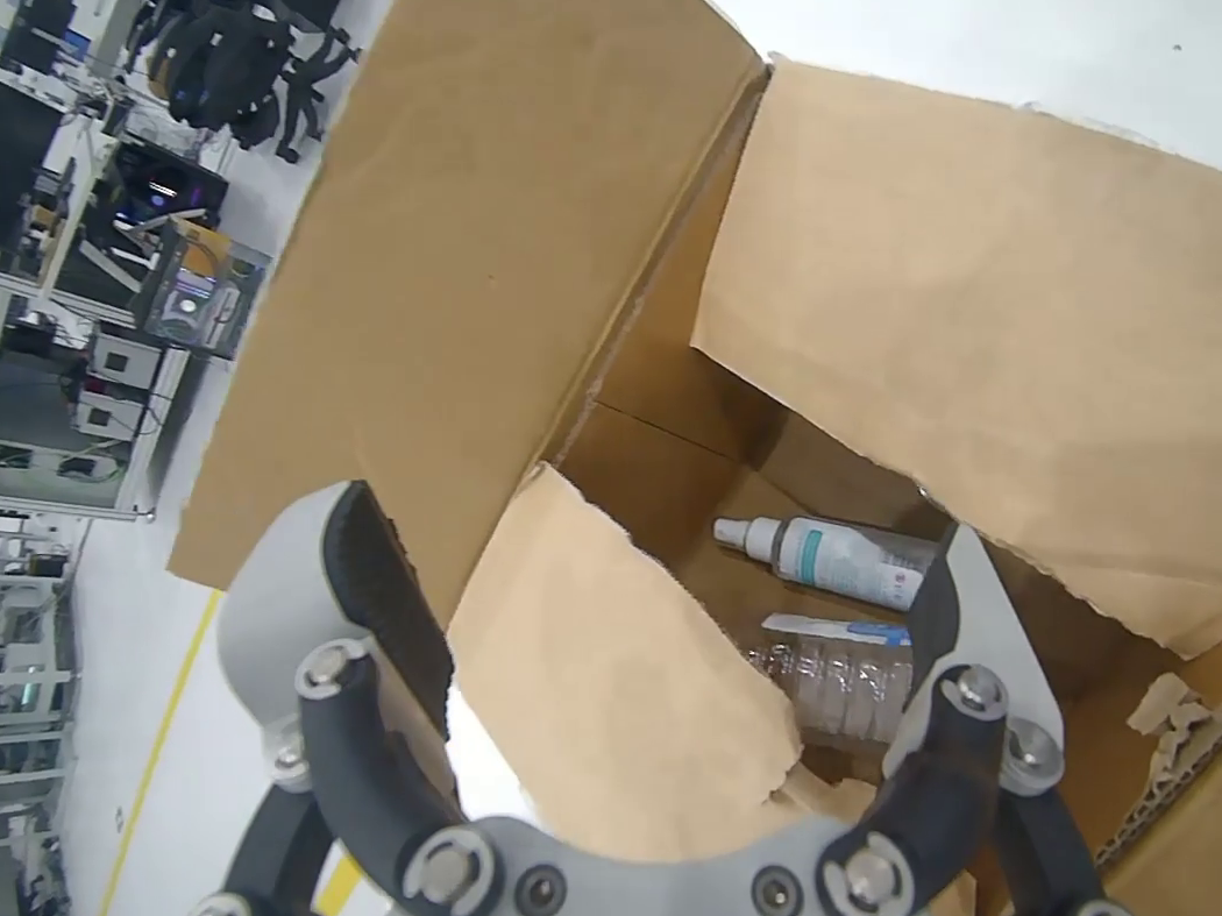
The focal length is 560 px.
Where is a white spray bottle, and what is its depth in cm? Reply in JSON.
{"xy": [823, 548], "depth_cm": 30.2}
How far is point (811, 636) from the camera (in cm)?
29.2
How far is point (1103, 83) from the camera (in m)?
0.29
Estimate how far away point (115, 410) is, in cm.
253.2
